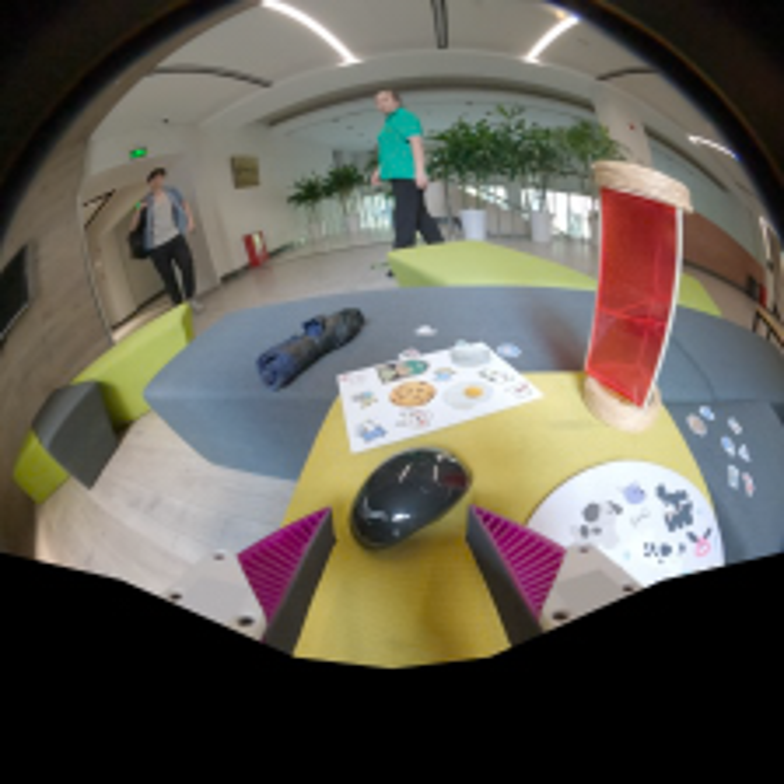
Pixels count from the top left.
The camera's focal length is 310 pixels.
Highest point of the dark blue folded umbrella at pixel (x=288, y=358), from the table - 1.9 cm
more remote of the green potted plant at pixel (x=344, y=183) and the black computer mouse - the green potted plant
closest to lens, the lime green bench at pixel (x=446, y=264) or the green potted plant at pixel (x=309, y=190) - the lime green bench
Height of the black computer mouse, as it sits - 3.0 cm
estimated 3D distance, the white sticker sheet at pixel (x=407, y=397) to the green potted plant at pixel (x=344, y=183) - 622.1 cm
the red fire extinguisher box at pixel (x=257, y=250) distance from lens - 460.0 cm
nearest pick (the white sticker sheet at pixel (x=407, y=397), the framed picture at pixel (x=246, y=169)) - the white sticker sheet
